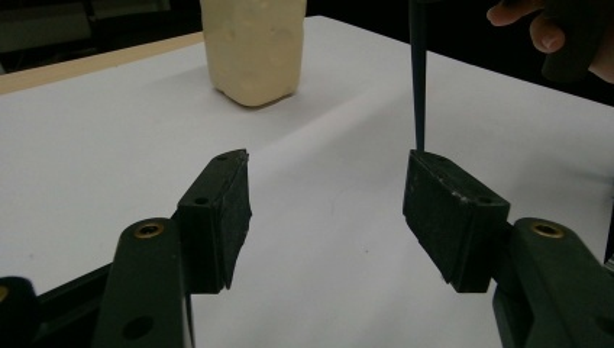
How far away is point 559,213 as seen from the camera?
0.834 ft

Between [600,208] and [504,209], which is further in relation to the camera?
[600,208]

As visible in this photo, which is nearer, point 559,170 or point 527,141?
point 559,170

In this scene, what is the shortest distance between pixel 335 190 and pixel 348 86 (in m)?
0.185

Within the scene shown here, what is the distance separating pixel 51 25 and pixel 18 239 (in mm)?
1567

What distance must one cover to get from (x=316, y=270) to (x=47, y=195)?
0.202m

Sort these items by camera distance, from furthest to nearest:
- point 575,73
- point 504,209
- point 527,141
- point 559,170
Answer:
point 527,141 > point 559,170 > point 575,73 > point 504,209

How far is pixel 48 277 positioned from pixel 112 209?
5.5cm

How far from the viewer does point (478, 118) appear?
1.180 ft

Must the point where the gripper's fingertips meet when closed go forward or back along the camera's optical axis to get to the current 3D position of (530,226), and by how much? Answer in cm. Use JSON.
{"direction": "back", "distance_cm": 4.0}

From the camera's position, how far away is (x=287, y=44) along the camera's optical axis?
30.5cm

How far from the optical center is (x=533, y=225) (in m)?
0.072

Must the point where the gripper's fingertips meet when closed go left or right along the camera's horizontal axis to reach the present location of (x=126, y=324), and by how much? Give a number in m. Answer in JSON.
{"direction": "left", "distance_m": 0.038}

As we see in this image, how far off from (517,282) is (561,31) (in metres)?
0.185

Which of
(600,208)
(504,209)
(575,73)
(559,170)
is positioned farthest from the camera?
(559,170)

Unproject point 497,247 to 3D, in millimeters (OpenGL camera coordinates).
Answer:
(47, -18, -77)

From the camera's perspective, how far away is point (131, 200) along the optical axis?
0.748 ft

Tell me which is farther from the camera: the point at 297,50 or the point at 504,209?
the point at 297,50

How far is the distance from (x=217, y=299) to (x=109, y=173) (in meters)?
0.145

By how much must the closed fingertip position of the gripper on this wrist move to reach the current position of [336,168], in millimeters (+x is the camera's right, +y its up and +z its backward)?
(16, 6, -161)

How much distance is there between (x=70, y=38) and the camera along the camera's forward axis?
4.522ft

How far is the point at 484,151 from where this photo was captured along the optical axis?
0.311 meters

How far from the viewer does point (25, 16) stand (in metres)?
1.237

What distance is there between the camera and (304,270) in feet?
0.648

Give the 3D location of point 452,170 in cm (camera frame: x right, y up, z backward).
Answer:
(4.3, 0.1, -9.2)

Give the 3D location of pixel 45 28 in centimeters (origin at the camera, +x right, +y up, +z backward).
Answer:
(-108.5, 60.5, -129.6)

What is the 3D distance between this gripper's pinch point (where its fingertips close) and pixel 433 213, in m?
0.035
